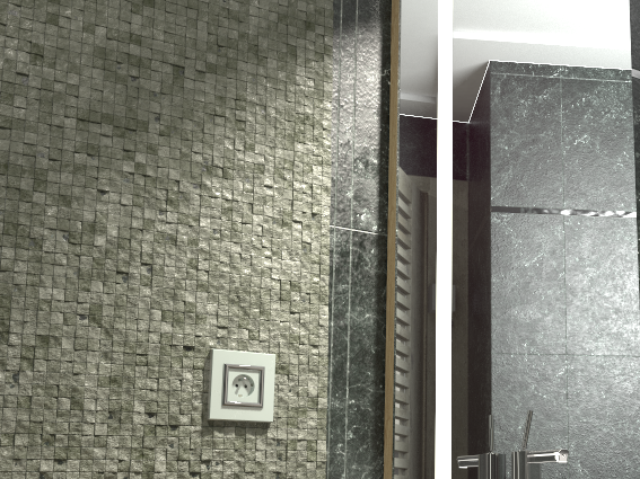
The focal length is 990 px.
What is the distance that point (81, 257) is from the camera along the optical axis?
5.90ft

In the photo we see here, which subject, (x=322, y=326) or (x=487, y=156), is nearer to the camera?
(x=322, y=326)

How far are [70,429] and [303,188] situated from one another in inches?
25.1

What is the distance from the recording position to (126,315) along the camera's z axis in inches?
71.3

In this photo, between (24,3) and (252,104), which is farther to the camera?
(252,104)

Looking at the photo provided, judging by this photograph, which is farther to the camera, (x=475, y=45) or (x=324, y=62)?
(x=475, y=45)

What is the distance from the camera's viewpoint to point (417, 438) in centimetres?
195

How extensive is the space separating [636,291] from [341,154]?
2.64ft

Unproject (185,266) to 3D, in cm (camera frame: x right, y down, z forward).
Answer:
(-24, 5, 187)

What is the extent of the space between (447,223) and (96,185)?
2.32 feet

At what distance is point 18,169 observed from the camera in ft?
5.87

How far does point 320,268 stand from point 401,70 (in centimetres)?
47

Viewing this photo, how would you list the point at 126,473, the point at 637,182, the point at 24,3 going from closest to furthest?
1. the point at 126,473
2. the point at 24,3
3. the point at 637,182

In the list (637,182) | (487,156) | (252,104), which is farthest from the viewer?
(637,182)

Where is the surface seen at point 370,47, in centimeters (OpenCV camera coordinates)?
(11, -41, 217)

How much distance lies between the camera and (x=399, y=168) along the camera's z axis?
2.08 m

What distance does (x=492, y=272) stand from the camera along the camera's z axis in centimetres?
212

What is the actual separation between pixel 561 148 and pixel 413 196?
1.47ft

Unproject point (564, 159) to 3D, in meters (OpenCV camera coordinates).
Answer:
(0.58, -0.19, 2.29)

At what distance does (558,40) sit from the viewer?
2360 millimetres

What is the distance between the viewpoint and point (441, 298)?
205 cm

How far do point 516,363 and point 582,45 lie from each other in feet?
2.74

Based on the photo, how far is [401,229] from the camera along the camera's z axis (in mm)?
2044
